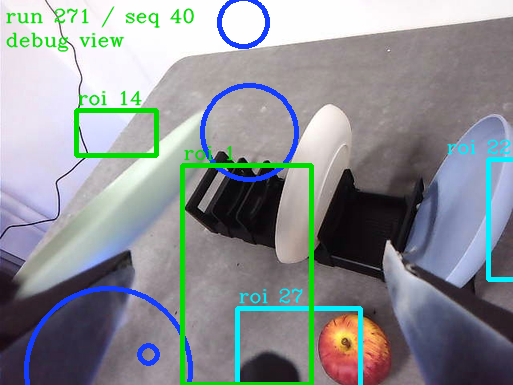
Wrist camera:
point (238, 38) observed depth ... 35.7 in
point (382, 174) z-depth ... 21.1 in
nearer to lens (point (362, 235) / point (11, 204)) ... point (362, 235)
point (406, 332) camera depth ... 4.5 in
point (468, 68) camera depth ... 22.4 in
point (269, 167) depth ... 22.2 in
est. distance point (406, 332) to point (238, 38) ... 35.7 in
